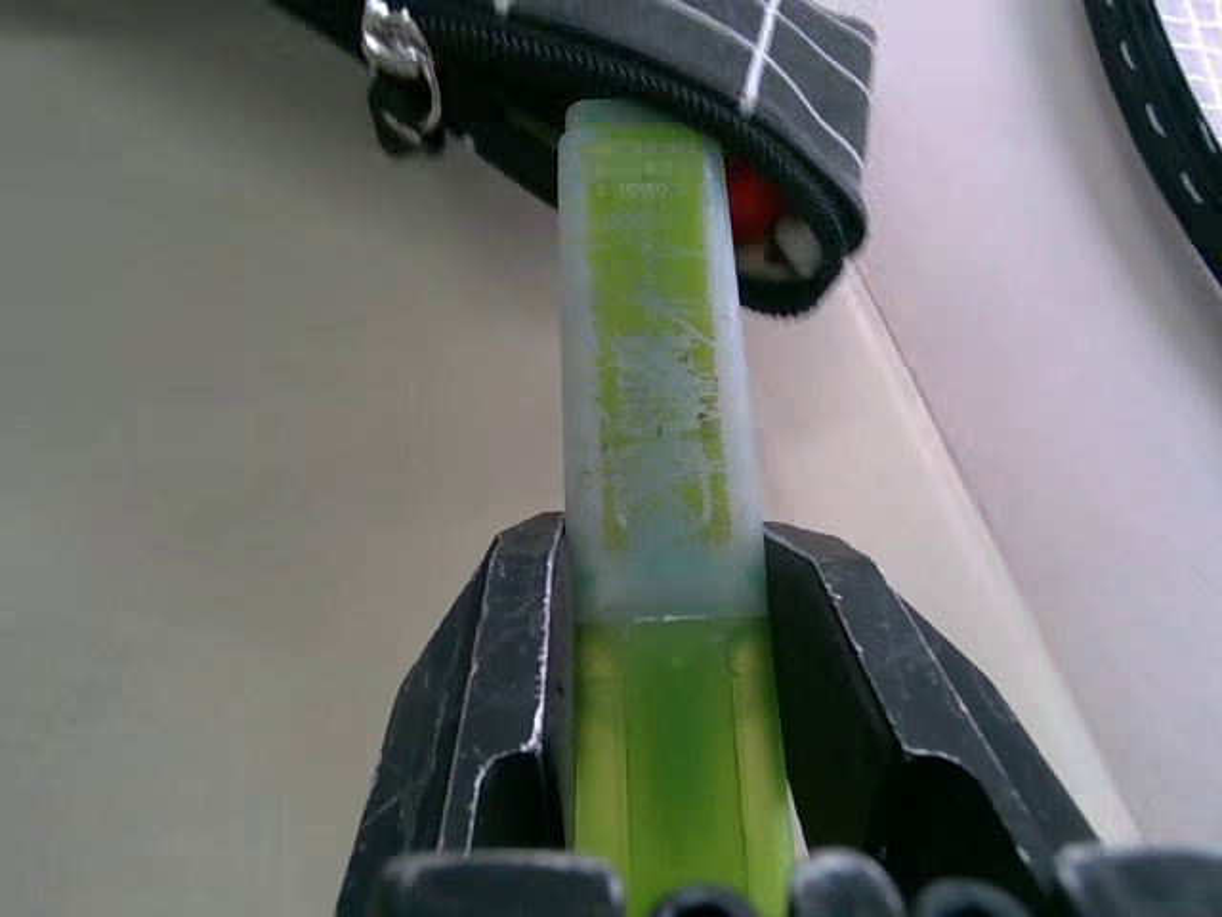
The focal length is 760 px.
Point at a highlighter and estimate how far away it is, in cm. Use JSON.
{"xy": [657, 438], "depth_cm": 9.0}
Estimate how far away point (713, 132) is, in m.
0.105
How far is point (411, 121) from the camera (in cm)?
11.2
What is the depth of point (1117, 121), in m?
0.272
